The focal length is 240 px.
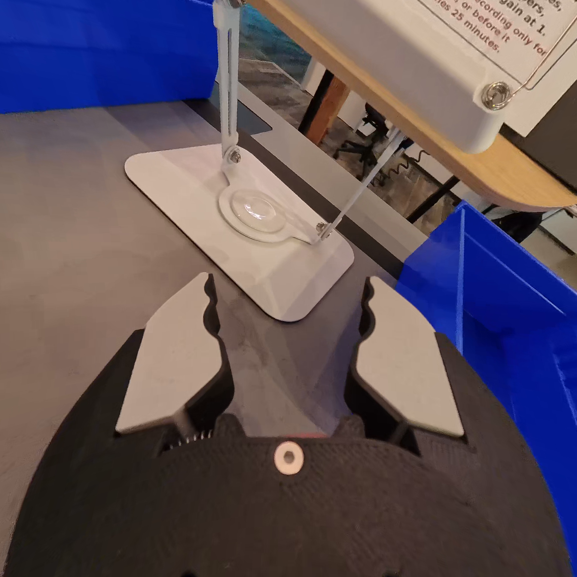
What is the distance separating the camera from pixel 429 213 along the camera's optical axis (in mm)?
2973

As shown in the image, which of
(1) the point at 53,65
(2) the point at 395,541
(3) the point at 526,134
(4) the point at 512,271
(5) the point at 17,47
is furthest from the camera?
(4) the point at 512,271

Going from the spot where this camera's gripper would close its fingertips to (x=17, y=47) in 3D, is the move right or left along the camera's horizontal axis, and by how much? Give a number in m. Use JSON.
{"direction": "left", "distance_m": 0.200}

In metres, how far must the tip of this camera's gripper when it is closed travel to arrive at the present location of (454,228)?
0.204

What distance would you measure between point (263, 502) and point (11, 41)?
31.9cm

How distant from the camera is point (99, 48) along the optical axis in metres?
0.217

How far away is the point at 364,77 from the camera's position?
0.124 m

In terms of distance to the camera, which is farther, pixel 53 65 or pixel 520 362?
pixel 520 362

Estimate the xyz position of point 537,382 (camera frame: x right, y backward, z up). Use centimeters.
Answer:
(28.6, -27.8, -10.8)

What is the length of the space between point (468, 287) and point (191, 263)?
35.9 cm

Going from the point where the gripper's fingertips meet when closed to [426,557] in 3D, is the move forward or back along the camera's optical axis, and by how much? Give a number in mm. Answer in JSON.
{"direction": "back", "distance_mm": 106}

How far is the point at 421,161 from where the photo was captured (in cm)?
376.2

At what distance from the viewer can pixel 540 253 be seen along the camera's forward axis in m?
3.966

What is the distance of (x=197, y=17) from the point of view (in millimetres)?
264

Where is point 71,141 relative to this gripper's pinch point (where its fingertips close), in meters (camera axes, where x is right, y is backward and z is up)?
(-0.194, -0.070, 0.123)

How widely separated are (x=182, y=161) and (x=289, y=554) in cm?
30.7

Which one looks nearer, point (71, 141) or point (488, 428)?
point (488, 428)

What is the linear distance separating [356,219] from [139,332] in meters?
0.342

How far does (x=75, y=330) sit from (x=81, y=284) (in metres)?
0.032

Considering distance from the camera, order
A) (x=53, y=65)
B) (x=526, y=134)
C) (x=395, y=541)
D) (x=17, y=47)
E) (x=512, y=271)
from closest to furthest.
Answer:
(x=395, y=541) → (x=526, y=134) → (x=17, y=47) → (x=53, y=65) → (x=512, y=271)

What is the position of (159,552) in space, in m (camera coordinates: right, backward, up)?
(-0.021, -0.039, -0.042)

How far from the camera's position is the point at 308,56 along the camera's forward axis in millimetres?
4664

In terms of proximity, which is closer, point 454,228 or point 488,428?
point 488,428

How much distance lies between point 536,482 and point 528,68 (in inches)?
6.87

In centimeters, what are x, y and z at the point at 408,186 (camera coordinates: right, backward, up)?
(158.1, -318.1, 133.7)

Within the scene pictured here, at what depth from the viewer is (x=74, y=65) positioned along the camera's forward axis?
8.37 inches

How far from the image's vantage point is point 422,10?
0.392 feet
